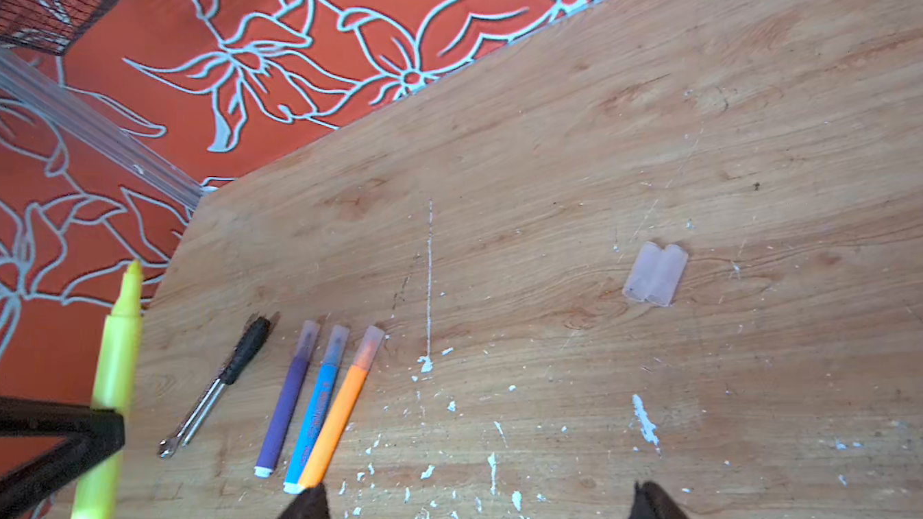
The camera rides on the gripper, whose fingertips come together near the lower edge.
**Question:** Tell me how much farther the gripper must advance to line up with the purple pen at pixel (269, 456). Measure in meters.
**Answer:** 0.222

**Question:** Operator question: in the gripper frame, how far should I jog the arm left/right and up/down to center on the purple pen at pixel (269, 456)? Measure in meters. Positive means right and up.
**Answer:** -0.181, -0.249

